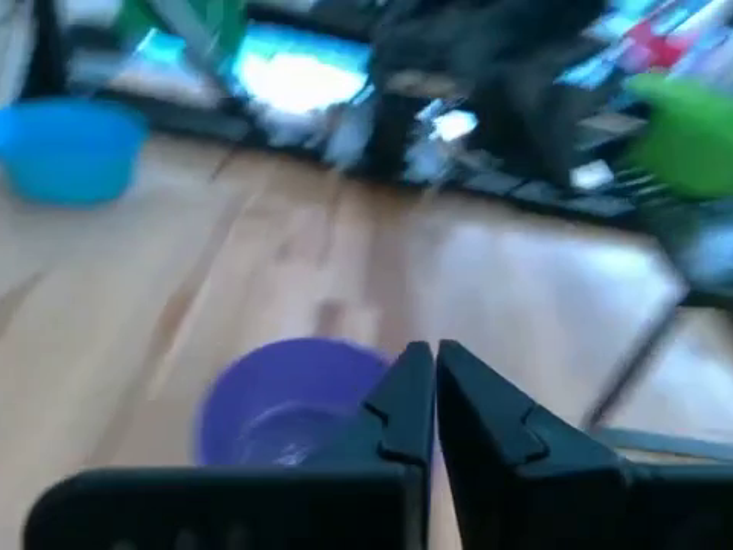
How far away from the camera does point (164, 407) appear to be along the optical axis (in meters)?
0.293

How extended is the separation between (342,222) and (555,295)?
0.214 m

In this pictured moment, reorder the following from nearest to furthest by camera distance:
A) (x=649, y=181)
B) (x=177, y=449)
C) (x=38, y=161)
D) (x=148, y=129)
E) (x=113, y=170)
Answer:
(x=177, y=449), (x=649, y=181), (x=38, y=161), (x=113, y=170), (x=148, y=129)

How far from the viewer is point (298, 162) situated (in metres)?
0.573

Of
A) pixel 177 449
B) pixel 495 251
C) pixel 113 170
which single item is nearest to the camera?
pixel 177 449

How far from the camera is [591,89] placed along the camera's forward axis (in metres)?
0.305

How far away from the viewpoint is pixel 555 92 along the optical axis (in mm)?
280

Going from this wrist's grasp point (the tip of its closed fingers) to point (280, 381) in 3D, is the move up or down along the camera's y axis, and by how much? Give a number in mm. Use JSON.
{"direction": "down", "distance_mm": 43}

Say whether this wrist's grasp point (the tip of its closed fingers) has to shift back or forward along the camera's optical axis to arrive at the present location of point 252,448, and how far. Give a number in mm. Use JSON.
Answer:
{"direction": "forward", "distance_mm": 169}

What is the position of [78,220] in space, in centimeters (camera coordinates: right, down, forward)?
(-23.6, -4.4, 41.5)

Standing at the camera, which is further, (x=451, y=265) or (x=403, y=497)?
(x=451, y=265)

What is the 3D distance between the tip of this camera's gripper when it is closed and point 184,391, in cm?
23.7

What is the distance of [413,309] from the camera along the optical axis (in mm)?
404

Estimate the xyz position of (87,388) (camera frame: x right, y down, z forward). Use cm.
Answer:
(-16.2, 6.6, 29.3)

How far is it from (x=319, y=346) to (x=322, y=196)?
264 mm

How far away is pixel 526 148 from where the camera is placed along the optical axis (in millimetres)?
261

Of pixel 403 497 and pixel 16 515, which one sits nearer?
pixel 403 497

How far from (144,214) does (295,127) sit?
0.752ft

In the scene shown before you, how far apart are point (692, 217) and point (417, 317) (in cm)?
20.4

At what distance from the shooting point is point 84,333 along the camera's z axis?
32.4cm

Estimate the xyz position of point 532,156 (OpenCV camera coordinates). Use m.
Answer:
(0.088, -0.063, 0.259)

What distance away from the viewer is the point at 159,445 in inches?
10.76

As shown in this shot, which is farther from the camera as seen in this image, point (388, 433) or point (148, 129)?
point (148, 129)

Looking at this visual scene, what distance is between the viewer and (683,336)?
441 mm

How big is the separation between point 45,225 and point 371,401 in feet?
1.379

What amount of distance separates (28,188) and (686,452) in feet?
1.779

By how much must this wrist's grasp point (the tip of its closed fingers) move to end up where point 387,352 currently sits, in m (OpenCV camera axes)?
(0.000, 0.037, 0.250)
